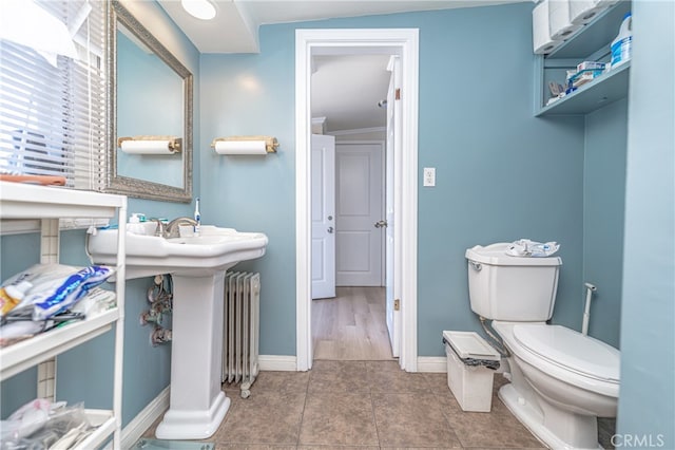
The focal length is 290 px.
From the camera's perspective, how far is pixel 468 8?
170cm

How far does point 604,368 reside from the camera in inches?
40.1

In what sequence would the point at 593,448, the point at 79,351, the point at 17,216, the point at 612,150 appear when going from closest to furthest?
the point at 17,216 < the point at 79,351 < the point at 593,448 < the point at 612,150

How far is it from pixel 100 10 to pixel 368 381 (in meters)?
2.07

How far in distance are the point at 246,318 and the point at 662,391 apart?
61.6 inches

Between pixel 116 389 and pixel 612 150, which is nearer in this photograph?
pixel 116 389

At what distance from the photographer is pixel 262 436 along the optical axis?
1231mm

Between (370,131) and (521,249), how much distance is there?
2945 millimetres

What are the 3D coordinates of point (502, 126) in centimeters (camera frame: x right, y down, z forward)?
(99, -59, 171)

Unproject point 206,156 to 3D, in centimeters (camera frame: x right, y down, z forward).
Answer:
(-81, -42, 177)

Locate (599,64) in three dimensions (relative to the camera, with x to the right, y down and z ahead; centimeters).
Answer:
(128, -78, 140)

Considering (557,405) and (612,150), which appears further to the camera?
(612,150)

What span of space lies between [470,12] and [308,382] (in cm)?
237

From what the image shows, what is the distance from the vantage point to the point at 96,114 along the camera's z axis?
40.4 inches

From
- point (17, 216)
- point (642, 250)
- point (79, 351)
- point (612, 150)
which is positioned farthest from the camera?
point (612, 150)

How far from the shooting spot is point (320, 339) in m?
2.22

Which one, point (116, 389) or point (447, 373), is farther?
point (447, 373)

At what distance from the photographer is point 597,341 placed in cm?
125

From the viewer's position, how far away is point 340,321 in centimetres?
264

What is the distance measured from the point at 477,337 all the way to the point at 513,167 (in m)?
1.01

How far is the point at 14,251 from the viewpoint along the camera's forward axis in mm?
757

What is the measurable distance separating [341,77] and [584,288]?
2403mm

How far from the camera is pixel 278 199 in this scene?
5.77 ft
